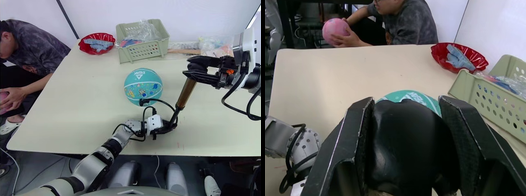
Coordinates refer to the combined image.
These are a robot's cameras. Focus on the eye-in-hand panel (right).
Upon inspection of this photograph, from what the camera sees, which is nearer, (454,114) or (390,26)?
(454,114)

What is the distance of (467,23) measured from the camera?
3.074ft

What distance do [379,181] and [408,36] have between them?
39.03 inches

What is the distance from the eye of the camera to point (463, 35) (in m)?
0.97

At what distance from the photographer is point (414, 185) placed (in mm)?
65

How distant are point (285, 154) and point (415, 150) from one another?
32.1 cm

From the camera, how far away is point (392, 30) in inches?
44.71

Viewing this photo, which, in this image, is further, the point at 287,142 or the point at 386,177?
the point at 287,142

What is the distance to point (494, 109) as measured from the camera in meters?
0.50

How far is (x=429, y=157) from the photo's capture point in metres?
0.07

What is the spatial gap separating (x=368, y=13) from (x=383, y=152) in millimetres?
1387

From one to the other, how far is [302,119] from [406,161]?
44.9 centimetres

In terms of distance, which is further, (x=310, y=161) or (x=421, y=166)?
(x=310, y=161)

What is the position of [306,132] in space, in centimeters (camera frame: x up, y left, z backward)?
(-6.1, 15.5, -31.9)

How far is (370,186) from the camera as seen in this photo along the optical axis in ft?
0.22

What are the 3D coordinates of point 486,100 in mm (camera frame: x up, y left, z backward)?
(-7, -245, -507)

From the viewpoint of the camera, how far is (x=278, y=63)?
628 millimetres

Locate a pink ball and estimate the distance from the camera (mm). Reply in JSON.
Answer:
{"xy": [335, 29], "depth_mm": 1086}
